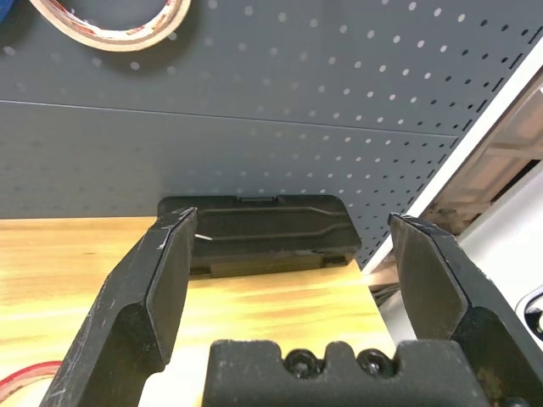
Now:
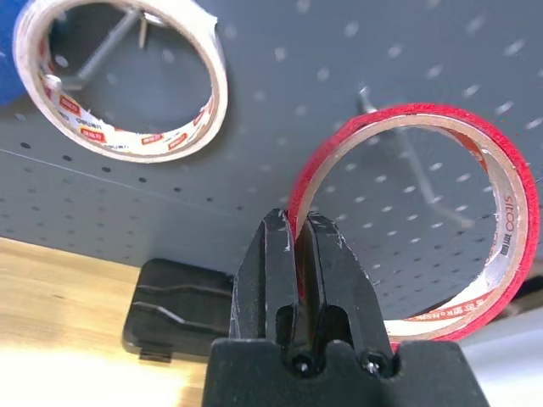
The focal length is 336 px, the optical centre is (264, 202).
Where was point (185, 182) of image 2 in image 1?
[175, 89]
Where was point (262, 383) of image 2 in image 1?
on the gripper
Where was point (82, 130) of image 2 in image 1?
[73, 23]
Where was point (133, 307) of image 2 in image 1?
hidden
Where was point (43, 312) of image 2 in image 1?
[79, 267]
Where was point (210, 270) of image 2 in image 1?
[223, 194]
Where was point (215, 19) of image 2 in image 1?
out of view
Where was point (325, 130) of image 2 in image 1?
out of view
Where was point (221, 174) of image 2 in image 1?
[206, 68]
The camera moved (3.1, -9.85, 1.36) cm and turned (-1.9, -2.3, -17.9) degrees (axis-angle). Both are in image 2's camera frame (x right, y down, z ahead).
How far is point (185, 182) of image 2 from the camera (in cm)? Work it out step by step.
Match in image 1: (175, 89)
Lens distortion: small
Corrected for the turn = (175, 89) rotated by (1.9, 2.3, 17.9) degrees = (229, 57)
Shift in y = 57 - 182 = -125 px
Pixels from centre = 57 - 202 = -145 px
Depth = (focal length × move down - pixels from centre × move ahead) / shift = (336 × (-9.85) - (-145) × 1.36) / (-125) = (-3309.6 - (-197.2)) / (-125) = -3112.4 / (-125) = 24.9 cm
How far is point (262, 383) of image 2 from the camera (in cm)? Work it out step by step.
Match in image 1: it moves with the camera, so can't triangulate
Estimated depth ≈ 5.9 cm
